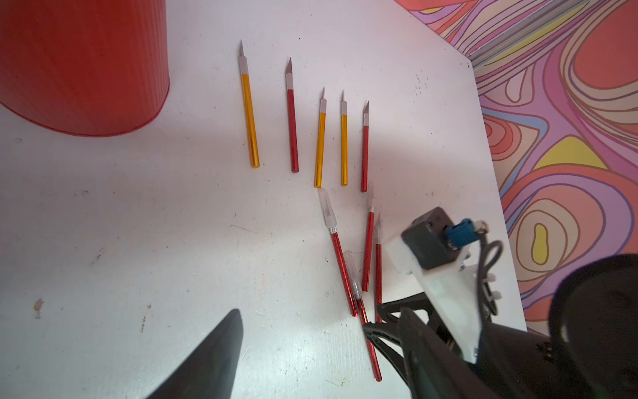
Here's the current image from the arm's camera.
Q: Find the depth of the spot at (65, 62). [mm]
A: About 100 mm.
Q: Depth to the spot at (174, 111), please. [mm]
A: 196 mm or so.
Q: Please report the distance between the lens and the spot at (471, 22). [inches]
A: Maybe 22.5 in.
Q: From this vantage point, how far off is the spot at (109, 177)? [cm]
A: Approximately 16.4 cm.
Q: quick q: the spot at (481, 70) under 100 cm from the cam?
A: Yes
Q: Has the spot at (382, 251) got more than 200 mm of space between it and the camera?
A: Yes
